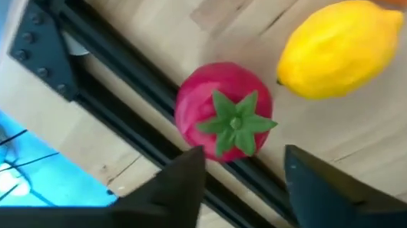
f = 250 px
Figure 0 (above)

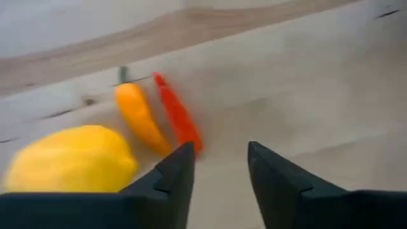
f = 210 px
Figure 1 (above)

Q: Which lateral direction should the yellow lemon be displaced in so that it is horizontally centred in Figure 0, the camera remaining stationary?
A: left
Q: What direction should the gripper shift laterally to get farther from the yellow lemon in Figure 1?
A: right
